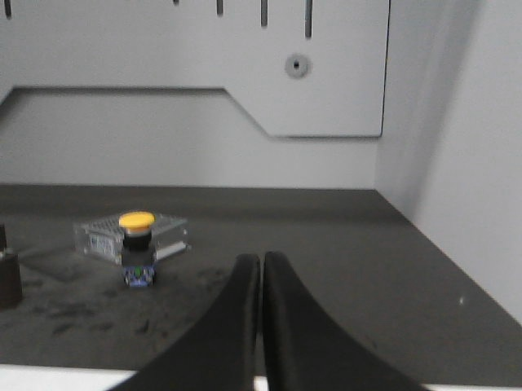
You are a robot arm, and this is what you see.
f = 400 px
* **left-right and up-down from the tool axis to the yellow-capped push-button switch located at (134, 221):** Left by 5.3 inches, down by 5.1 inches.
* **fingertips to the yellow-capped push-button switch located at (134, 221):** 13.8 inches.
